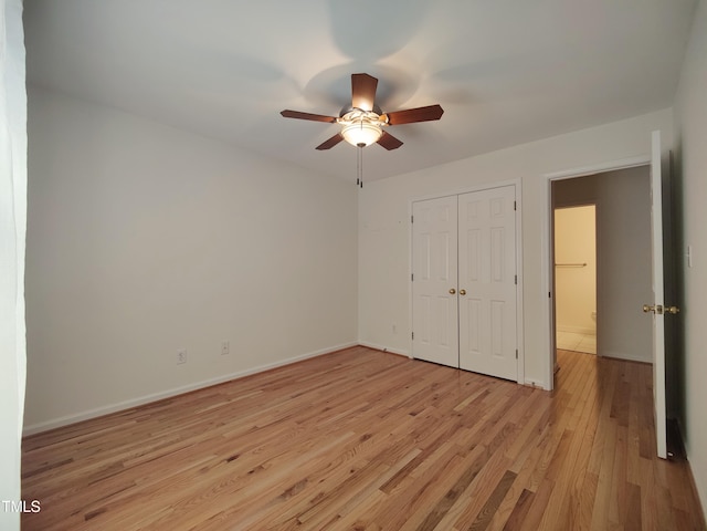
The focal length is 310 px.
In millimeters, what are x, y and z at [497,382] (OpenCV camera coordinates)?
(1481, 1197, 3195)

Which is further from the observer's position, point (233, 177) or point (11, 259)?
point (233, 177)

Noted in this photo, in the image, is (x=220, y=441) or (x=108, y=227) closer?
(x=220, y=441)

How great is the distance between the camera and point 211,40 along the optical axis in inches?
68.1

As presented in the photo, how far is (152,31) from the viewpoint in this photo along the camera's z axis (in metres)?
1.67

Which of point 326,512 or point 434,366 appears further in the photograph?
point 434,366

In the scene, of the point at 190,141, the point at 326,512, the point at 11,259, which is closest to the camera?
the point at 11,259

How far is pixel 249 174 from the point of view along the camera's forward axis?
339 cm

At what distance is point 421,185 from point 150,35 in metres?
3.03

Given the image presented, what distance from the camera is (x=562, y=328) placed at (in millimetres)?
5453

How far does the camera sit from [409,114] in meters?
2.01

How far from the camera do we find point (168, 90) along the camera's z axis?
7.30 ft

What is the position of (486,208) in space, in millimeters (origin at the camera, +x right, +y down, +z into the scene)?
(1459, -623, 3408)

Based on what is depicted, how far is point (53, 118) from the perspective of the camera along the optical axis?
7.43ft

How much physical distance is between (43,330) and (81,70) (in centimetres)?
179

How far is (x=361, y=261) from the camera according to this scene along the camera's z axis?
468 cm

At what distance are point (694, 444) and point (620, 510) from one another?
2.19 feet

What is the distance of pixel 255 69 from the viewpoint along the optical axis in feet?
6.44

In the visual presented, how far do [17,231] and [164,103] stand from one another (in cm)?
171

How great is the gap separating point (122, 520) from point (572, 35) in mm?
3344

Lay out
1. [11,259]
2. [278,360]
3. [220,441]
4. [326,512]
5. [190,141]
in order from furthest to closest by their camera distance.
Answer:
[278,360], [190,141], [220,441], [326,512], [11,259]

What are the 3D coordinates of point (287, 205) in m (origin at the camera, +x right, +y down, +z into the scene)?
(-0.80, -0.73, 3.77)

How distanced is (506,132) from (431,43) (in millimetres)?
1483
